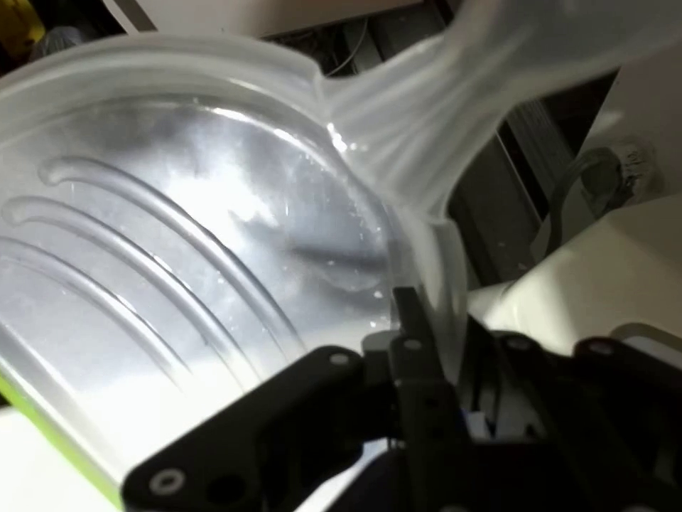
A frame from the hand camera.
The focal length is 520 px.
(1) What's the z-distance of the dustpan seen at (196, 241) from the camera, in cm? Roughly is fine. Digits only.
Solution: 20
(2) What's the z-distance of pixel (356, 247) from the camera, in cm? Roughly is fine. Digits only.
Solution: 19
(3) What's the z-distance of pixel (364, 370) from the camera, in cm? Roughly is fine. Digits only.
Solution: 12
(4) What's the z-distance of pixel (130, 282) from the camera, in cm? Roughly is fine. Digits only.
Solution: 20
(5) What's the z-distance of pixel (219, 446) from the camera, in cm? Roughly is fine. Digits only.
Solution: 9
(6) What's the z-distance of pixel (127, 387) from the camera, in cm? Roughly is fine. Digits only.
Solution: 21
